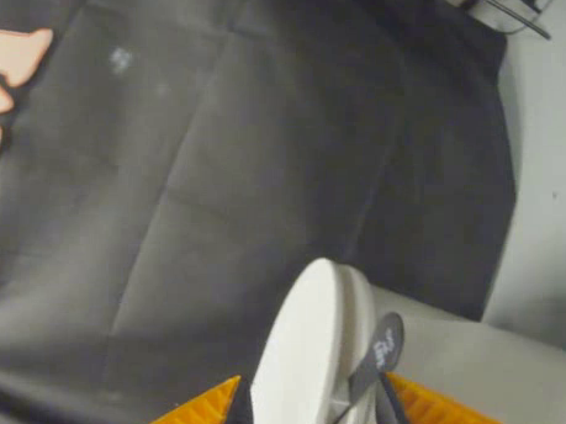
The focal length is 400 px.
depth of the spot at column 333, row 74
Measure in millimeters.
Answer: Approx. 579 mm
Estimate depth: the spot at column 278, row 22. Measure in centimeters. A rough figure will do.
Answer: Approx. 57 cm
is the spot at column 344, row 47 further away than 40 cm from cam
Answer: Yes
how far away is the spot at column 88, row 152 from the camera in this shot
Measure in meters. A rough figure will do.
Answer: Approx. 0.59 m
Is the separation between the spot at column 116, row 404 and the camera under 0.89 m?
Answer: Yes
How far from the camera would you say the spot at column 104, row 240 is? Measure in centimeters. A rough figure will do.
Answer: Approx. 60 cm
